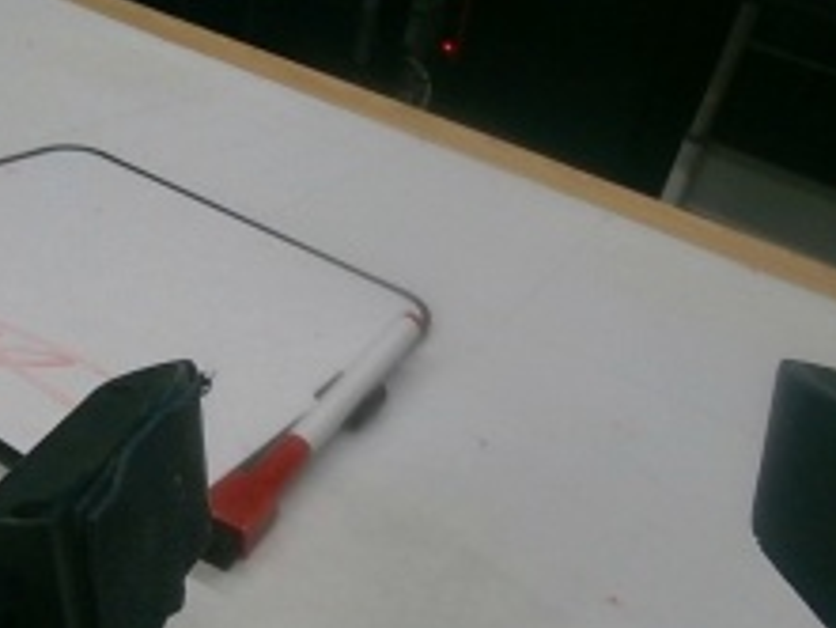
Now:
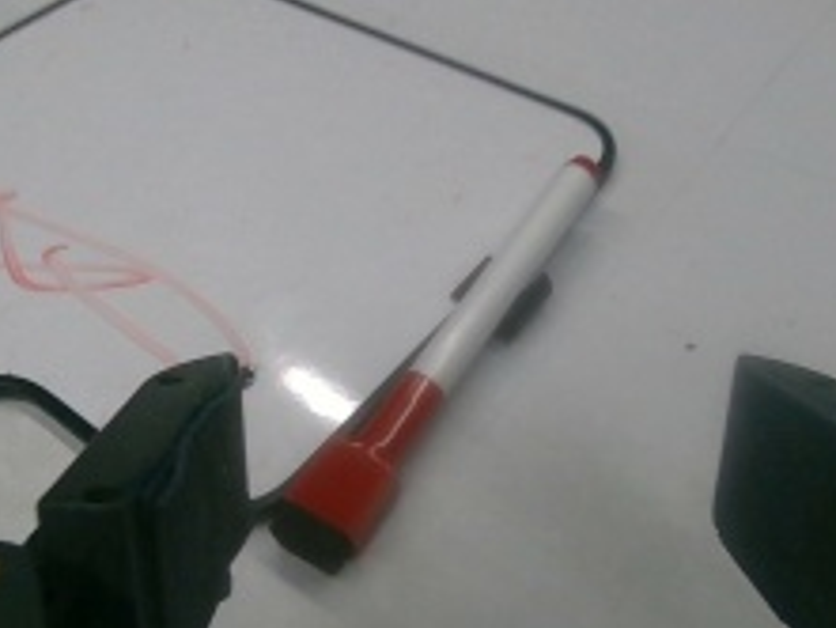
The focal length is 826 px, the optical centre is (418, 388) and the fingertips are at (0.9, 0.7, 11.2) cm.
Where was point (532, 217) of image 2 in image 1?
[374, 348]
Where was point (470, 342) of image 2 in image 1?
[329, 424]
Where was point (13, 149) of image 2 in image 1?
out of view
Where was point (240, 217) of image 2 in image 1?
[148, 329]
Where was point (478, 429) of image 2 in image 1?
[333, 485]
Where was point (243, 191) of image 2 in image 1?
[150, 312]
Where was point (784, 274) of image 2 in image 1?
[547, 405]
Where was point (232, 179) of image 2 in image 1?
[141, 303]
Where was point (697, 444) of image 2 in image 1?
[492, 503]
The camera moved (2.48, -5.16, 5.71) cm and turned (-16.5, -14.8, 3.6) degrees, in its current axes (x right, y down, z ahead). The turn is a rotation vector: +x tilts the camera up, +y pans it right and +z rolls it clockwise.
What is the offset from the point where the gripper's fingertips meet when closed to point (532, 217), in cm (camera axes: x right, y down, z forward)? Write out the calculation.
Same point in image 1: (374, 348)
Lens distortion: small
Corrected for the turn = (374, 348) rotated by (16.5, 14.8, -3.6) degrees = (584, 91)
Shift in y = 91 - 217 = -126 px
Pixels from centre = 91 - 388 = -297 px
Depth = (focal length * move down - pixels from centre * move ahead) / shift = (826 * (-5.16) - (-297) * 5.71) / (-126) = (-4262.16 - (-1695.87)) / (-126) = -2566.29 / (-126) = 20.4 cm
Right of the camera = (x - centre x) * depth / focal length = (532 - 418) * 20.4 / 826 = 2.8 cm
Down from the camera = (y - centre y) * depth / focal length = (217 - 388) * 20.4 / 826 = -4.2 cm
Offset = (right, down, depth) - fingertips = (2.8, -4.2, 20.4) - (0.9, 0.7, 11.2) = (1.9, -4.9, 9.2) cm
Between the fingers? no
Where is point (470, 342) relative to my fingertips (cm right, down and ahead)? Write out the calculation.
Same point in image 1: (329, 424)
Lens distortion: small
Corrected for the turn = (329, 424) rotated by (16.5, 14.8, -3.6) degrees = (540, 179)
Shift in y = 179 - 342 = -163 px
Pixels from centre = 179 - 388 = -209 px
Depth = (focal length * move down - pixels from centre * move ahead) / shift = (826 * (-5.16) - (-209) * 5.71) / (-163) = (-4262.16 - (-1193.39)) / (-163) = -3068.77 / (-163) = 18.8 cm
Right of the camera = (x - centre x) * depth / focal length = (470 - 418) * 18.8 / 826 = 1.2 cm
Down from the camera = (y - centre y) * depth / focal length = (342 - 388) * 18.8 / 826 = -1.0 cm
Offset = (right, down, depth) - fingertips = (1.2, -1.0, 18.8) - (0.9, 0.7, 11.2) = (0.3, -1.7, 7.6) cm
Between the fingers? no
